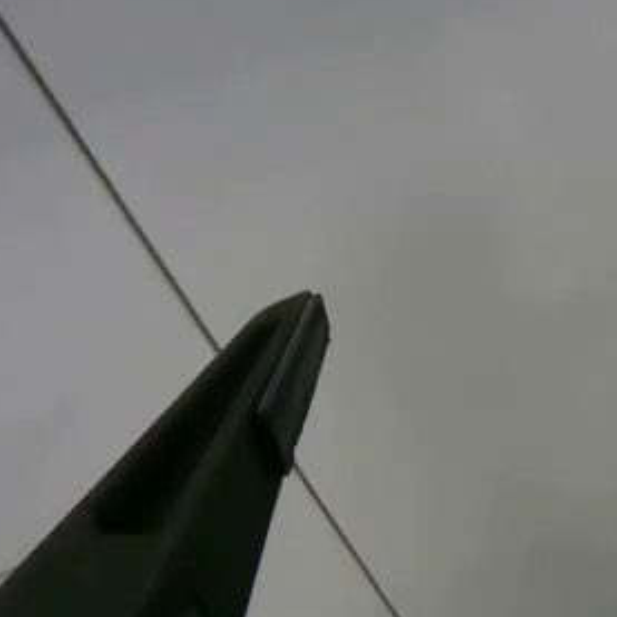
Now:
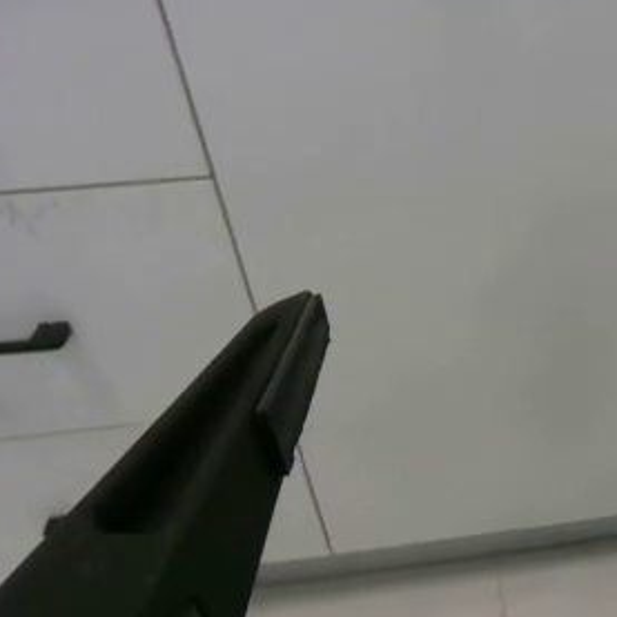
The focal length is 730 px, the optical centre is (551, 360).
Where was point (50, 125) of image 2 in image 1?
[36, 462]
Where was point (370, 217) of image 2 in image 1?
[492, 409]
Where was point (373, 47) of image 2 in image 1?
[463, 204]
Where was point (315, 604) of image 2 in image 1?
out of view
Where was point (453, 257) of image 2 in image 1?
[597, 415]
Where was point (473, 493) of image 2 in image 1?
out of view
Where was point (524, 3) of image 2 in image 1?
out of view
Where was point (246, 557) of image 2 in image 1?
on the gripper
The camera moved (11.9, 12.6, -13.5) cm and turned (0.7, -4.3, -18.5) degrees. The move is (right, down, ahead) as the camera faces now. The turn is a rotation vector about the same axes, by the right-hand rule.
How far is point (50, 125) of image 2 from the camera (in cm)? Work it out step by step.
Same point in image 1: (36, 462)
Lens distortion: too large to triangulate
Depth ≈ 44.9 cm
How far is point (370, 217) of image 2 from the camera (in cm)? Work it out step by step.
Same point in image 1: (492, 409)
Lens distortion: small
With the camera's turn undone = (492, 409) rotated by (-0.7, 4.3, 18.5) degrees = (532, 405)
Shift in y = 405 - 217 = 188 px
Pixels from centre = 405 - 360 = 45 px
Depth = (focal length · move down - pixels from centre · move ahead) / shift = (730 · 12.6 - 45 · (-13.5)) / 188 = (9198 - (-607.5)) / 188 = 9805.5 / 188 = 52.2 cm
